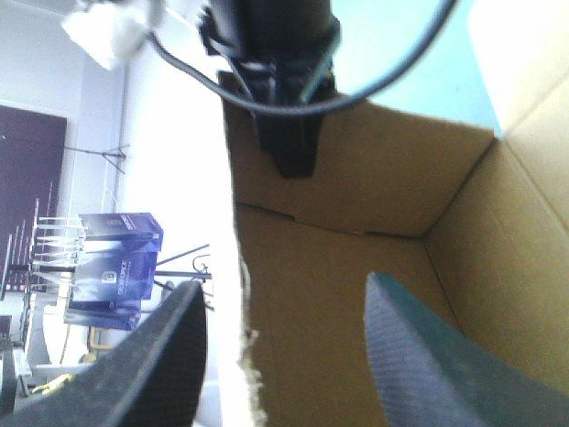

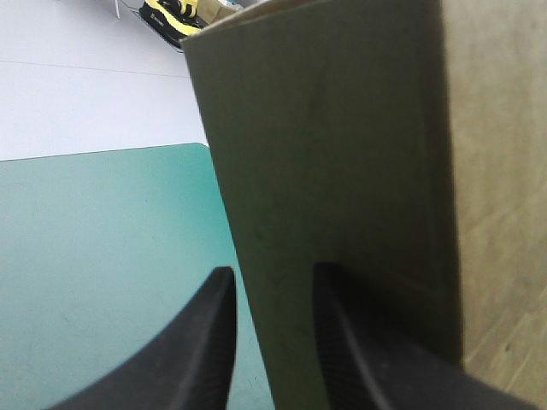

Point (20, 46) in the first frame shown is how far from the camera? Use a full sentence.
The distance between the lens and point (20, 46) in the first frame shown is 3.55 m.

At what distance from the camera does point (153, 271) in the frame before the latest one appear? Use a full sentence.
The camera is separated from point (153, 271) in the frame before the latest one by 2.72 m.

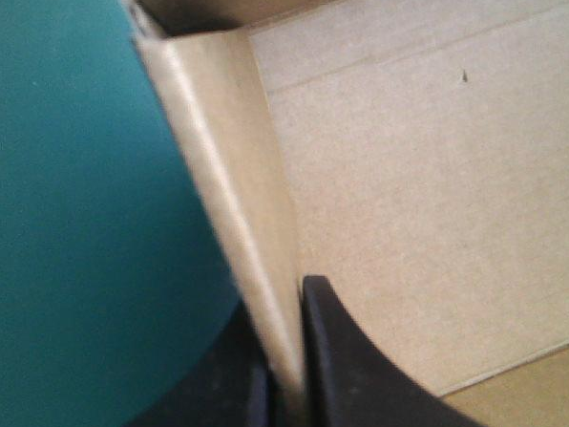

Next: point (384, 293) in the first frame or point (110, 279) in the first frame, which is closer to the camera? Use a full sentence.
In the depth comparison of point (384, 293) in the first frame and point (110, 279) in the first frame, the closer one is point (384, 293) in the first frame.

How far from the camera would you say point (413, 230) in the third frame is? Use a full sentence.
Relative to the camera, point (413, 230) in the third frame sits at a depth of 0.20 m.

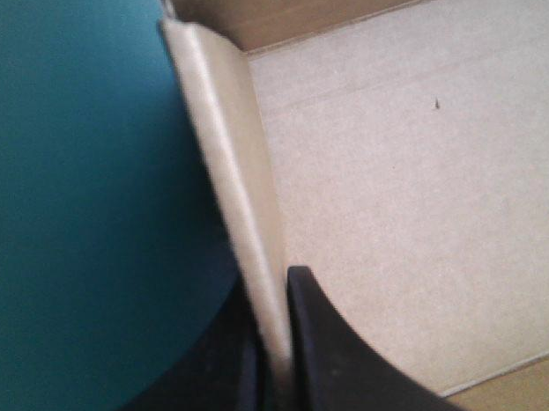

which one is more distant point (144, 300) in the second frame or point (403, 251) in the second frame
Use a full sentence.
When point (144, 300) in the second frame and point (403, 251) in the second frame are compared by camera distance, the farther is point (144, 300) in the second frame.

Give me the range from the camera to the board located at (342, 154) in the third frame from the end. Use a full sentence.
Seen from the camera, the board located at (342, 154) in the third frame from the end lies at a depth of 0.10 m.

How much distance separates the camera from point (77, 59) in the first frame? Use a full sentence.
From the lens, point (77, 59) in the first frame is about 3.80 m away.

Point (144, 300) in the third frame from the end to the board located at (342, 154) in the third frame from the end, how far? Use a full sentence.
As the crow flies, point (144, 300) in the third frame from the end to the board located at (342, 154) in the third frame from the end is 0.58 m.

